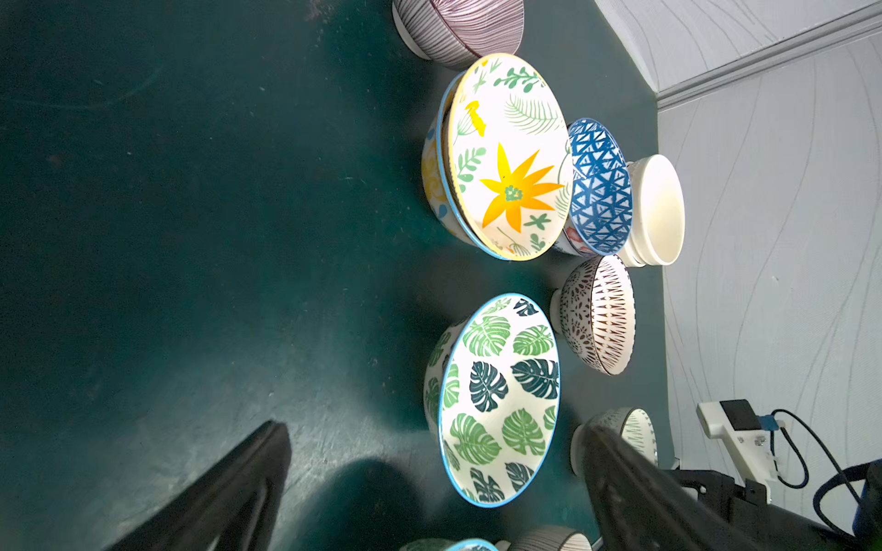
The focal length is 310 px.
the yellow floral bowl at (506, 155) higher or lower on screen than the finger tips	higher
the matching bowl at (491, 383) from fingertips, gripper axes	right 43 mm, down 100 mm, forward 118 mm
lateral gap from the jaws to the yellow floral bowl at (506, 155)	right 54 mm
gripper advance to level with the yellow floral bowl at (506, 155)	189 mm
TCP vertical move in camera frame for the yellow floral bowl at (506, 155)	up
